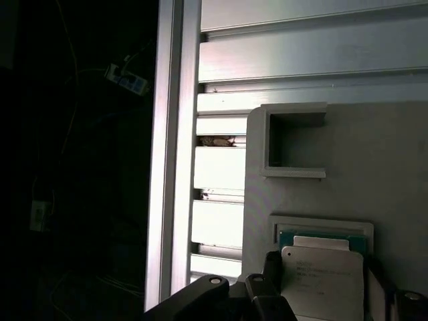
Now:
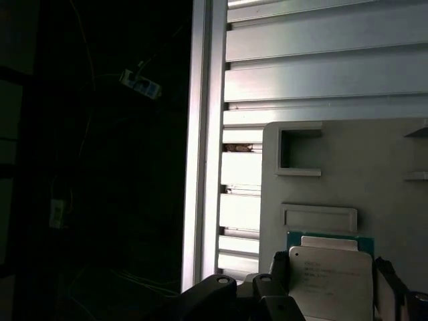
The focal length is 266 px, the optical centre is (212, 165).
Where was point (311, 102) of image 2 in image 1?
[309, 82]
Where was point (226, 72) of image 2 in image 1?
[201, 45]
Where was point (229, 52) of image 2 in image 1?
[205, 19]
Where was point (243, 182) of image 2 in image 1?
[222, 185]
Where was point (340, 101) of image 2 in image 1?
[347, 79]
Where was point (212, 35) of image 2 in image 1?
out of view
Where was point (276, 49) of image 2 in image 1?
[264, 14]
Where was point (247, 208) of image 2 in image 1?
[227, 219]
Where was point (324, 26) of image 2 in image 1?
out of view
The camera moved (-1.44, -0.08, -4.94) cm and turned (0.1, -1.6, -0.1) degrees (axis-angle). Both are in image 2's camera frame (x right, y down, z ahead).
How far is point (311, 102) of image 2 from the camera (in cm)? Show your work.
In image 1: (309, 82)
Lens distortion: small
With the camera's turn undone = (309, 82) rotated by (-0.1, 1.6, 0.1) degrees = (318, 82)
Disparity in y = 82 - 102 = -20 px
Pixels from centre = 82 - 165 = -83 px
Depth = (focal length · move down - pixels from centre · move ahead) / disparity = (266 · (-0.08) - (-83) · (-4.94)) / (-20) = (-21.28 - 410.02) / (-20) = -431.3 / (-20) = 21.6 cm
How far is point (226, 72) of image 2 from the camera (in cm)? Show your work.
In image 1: (201, 45)
Lens distortion: small
With the camera's turn undone = (201, 45) rotated by (-0.1, 1.6, 0.1) degrees = (209, 46)
Disparity in y = 46 - 72 = -26 px
Pixels from centre = 46 - 165 = -119 px
Depth = (focal length · move down - pixels from centre · move ahead) / disparity = (266 · (-0.08) - (-119) · (-4.94)) / (-26) = (-21.28 - 587.86) / (-26) = -609.14 / (-26) = 23.4 cm
